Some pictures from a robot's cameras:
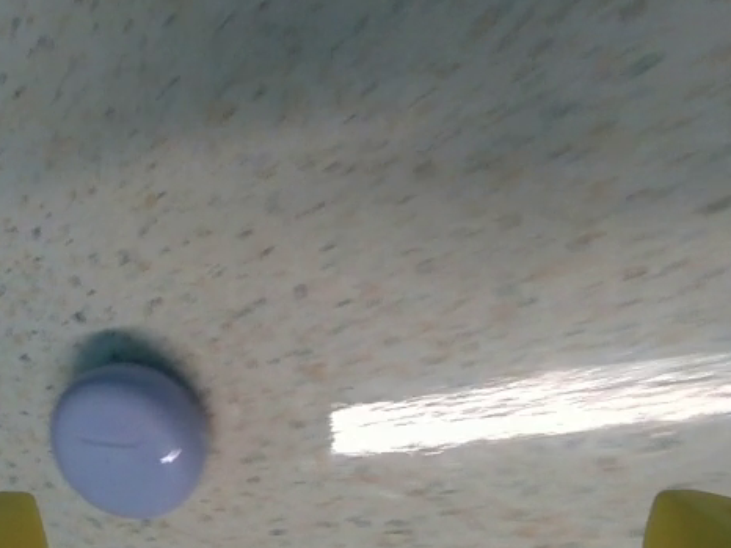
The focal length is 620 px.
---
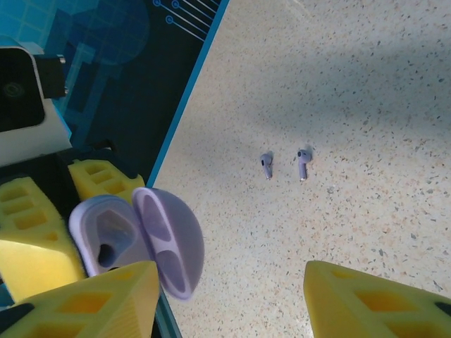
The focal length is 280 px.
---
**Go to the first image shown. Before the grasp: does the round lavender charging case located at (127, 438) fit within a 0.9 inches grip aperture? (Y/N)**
N.

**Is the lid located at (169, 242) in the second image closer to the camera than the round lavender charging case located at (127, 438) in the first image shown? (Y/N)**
Y.

